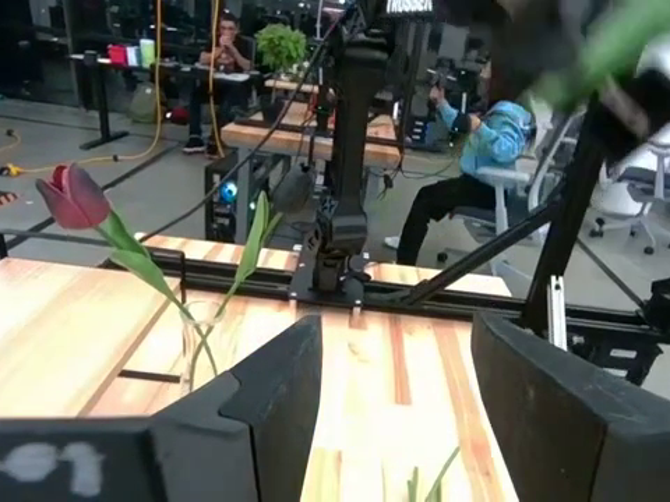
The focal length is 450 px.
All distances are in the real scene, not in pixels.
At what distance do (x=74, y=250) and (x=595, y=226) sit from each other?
3921 mm

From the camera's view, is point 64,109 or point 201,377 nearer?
point 201,377

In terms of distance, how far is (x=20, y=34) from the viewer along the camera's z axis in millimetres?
4466

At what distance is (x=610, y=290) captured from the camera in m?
2.83

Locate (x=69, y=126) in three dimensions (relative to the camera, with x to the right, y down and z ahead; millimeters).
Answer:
(-2664, -1254, 4672)

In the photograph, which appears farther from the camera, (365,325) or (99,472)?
(365,325)

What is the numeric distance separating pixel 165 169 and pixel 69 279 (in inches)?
146.57

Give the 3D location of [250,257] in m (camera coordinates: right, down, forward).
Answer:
(-0.085, 0.007, 0.463)

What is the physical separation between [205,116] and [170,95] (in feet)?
1.46

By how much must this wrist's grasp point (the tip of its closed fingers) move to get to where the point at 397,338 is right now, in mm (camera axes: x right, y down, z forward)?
(81, 116, 593)

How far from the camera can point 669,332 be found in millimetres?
753

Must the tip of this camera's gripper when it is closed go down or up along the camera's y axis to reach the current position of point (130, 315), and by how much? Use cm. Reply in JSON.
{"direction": "down", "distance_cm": 4.2}

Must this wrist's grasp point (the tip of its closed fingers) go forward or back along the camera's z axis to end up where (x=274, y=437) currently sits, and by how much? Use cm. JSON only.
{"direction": "back", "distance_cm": 4.2}

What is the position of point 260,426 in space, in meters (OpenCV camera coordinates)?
(-0.010, 0.024, 0.061)

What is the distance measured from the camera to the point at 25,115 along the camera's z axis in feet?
15.57

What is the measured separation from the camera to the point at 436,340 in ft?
2.32

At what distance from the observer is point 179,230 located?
292.6 cm

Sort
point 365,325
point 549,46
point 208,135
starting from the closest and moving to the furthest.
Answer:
point 549,46
point 365,325
point 208,135

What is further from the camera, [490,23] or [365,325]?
[365,325]

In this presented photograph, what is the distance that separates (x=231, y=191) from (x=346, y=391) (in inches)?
83.29

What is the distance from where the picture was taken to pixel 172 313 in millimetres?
703

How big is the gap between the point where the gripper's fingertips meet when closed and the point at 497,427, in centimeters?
3.0

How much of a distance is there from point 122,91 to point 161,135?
51.8 centimetres

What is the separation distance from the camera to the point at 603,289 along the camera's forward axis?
111.71 inches

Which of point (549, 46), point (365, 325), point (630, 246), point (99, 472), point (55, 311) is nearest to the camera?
point (99, 472)

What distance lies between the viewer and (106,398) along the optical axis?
1.765 ft

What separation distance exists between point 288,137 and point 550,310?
1.43m
